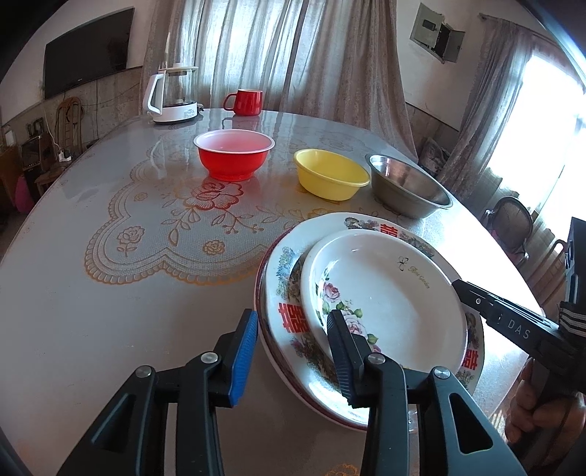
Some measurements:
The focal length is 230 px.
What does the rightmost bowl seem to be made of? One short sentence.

It seems to be made of metal.

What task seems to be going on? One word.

Stacking

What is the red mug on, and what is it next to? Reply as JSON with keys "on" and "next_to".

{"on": "table", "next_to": "kettle"}

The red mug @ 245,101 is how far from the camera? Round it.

57 centimetres

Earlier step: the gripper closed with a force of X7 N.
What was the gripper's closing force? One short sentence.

The closing force was X7 N.

